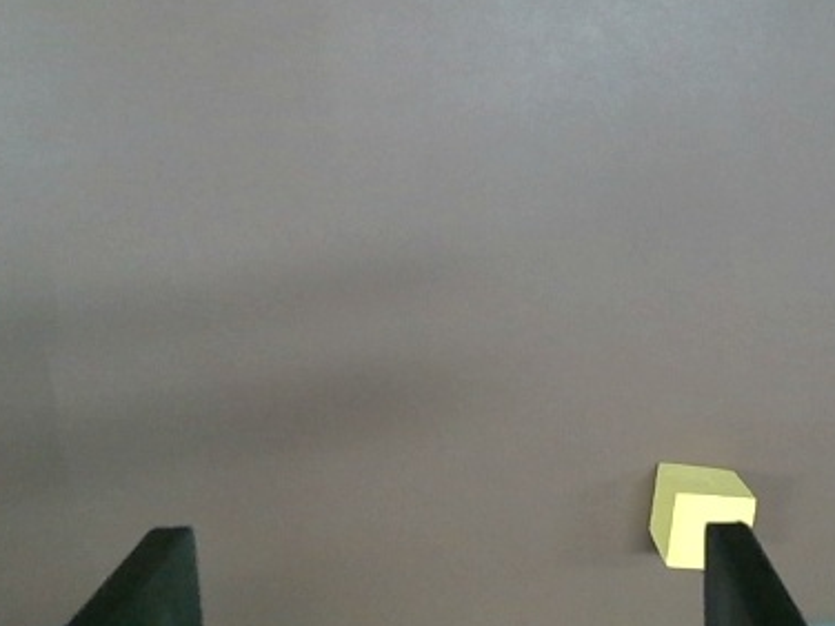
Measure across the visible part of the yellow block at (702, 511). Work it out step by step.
Actual size ≈ 7.6 cm
Endpoints: (695, 570), (708, 469)
Apparent size = √((708 − 695)² + (570 − 469)²) = 102 px
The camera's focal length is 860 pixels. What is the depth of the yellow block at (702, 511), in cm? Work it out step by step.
Depth = focal length × actual size ÷ apparent size = 860 × 7.6 ÷ 102 = 64.1 cm
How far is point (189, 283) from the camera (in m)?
0.66
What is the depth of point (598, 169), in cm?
66.0
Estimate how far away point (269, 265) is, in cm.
65.7
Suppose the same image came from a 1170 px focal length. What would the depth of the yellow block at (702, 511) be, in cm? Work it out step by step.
Depth = focal length × actual size ÷ apparent size = 1170 × 7.6 ÷ 102 = 87.2 cm
